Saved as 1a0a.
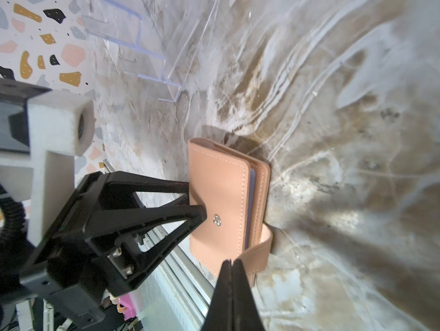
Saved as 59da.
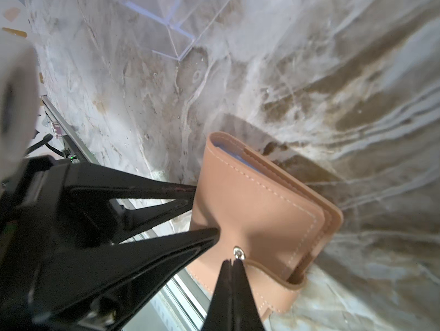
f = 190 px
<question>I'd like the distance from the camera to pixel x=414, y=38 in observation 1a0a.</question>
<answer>59 mm.</answer>
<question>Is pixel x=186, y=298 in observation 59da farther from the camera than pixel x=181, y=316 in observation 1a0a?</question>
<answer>No.</answer>
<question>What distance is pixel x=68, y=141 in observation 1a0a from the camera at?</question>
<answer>114 mm.</answer>
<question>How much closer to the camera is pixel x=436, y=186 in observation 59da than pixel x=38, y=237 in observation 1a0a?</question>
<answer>75 mm.</answer>
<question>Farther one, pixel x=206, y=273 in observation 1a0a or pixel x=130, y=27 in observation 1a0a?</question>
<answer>Pixel x=130, y=27 in observation 1a0a.</answer>
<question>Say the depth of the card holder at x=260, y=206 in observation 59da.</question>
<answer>89 mm.</answer>
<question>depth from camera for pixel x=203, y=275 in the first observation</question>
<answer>227 mm.</answer>
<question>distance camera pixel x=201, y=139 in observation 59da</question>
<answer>133 mm.</answer>
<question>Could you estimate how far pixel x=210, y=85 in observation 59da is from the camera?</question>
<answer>115 mm.</answer>
